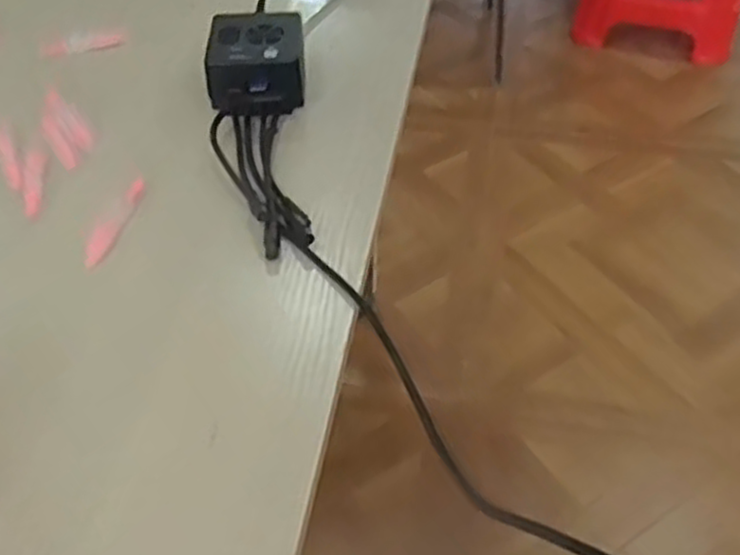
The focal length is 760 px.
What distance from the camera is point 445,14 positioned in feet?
7.28

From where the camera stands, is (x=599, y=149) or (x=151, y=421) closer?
(x=151, y=421)

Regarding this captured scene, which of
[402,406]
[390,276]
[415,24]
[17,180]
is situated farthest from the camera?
[390,276]

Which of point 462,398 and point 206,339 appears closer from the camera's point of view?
point 206,339

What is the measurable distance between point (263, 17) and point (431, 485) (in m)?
0.76

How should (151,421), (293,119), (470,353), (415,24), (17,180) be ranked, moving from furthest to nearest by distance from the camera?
(470,353), (415,24), (293,119), (17,180), (151,421)

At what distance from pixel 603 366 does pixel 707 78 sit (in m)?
0.87

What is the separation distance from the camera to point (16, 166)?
53.7 centimetres

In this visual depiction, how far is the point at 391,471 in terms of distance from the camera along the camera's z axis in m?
1.14

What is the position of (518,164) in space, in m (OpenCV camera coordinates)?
(0.326, -0.250, 1.696)

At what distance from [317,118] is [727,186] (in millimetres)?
1325

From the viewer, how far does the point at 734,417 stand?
1263 millimetres

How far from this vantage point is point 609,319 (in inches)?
54.08

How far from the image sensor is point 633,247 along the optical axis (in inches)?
59.13

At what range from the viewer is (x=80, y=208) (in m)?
0.51

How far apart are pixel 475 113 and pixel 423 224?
40.7 cm

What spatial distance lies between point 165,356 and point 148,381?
0.02 meters

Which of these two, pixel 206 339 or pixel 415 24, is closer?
pixel 206 339

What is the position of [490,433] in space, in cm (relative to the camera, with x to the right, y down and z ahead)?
(18.4, 23.9, 119.3)

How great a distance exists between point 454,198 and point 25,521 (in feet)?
4.43

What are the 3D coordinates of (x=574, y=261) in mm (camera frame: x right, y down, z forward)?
(387, -32, 1473)

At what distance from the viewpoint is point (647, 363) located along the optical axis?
1.32 meters

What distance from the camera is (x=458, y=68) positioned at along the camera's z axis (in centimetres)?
195.8
